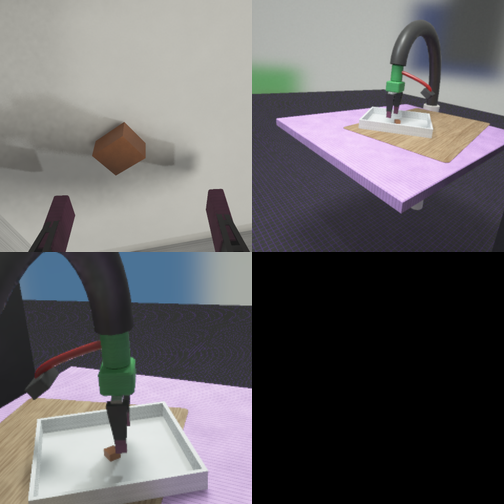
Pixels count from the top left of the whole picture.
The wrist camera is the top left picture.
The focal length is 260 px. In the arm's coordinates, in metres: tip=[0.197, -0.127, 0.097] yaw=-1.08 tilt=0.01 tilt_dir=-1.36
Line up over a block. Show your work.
Block: at (120, 149)
Going straight down, the gripper lands at: (140, 165)
Gap right in the picture ≈ -0.010 m
Gap up in the picture ≈ 0.027 m
Picture right, in the arm's axes = (cos(yaw), sin(yaw)) = (cos(-1.08), sin(-1.08)) = (0.471, -0.882)
Picture up, in the arm's axes = (-sin(yaw), cos(yaw)) = (0.882, 0.471)
Move = gap right × picture right + gap up × picture up = -0.010 × (0.471, -0.882) + 0.027 × (0.882, 0.471) = (0.019, 0.022) m
Goal = tip + move = (0.197, -0.127) + (0.019, 0.022) = (0.216, -0.105) m
Length of the move = √(0.019² + 0.022²) = 0.029 m
Lined up before moving (within 0.02 m)? 0.029 ≥ 0.02, so no
